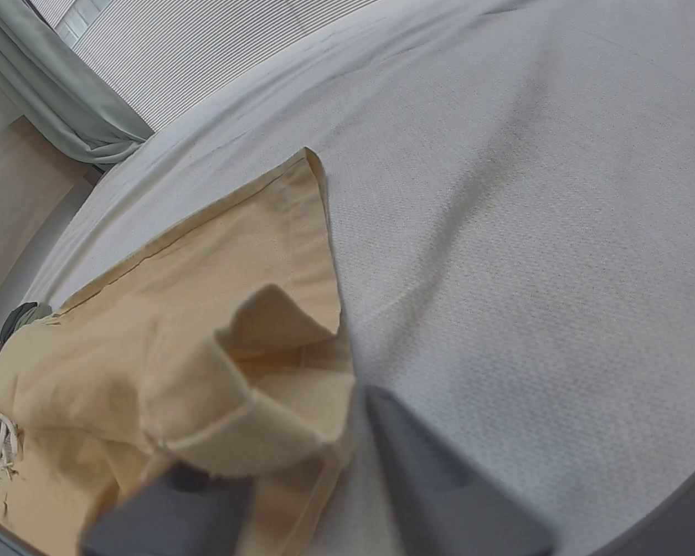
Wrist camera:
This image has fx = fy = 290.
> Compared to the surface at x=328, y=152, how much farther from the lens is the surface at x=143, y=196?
7.5 in.
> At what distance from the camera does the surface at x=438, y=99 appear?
7.1 in.
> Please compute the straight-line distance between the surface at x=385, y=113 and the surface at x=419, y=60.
4.0 in.
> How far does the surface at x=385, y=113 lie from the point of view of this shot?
7.9 in.
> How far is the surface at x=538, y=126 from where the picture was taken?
5.1 in.
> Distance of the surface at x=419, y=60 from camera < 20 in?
Yes.
